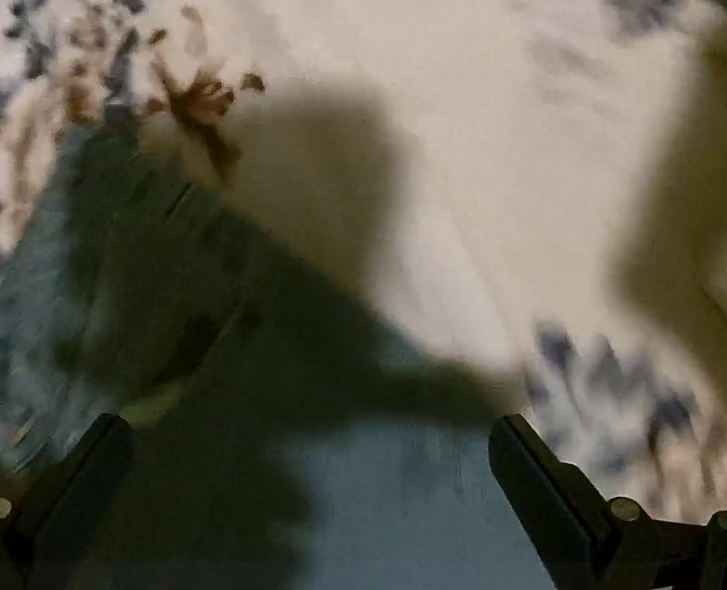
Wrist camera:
In this image, the depth of pixel (13,97) is roughly thirteen centimetres.
Pixel (151,9) lies at roughly twelve centimetres from the camera.
The camera sees pixel (340,63) at a depth of twelve centimetres.
Pixel (343,72) and pixel (116,52) sit about nine centimetres from each other.
Seen from the camera, pixel (116,52) lies at a depth of thirteen centimetres.
A straight line from pixel (13,97) to pixel (151,9) would be eight centimetres long.
The 3D distance between pixel (19,77) and pixel (339,65) comes to fifteen centimetres.
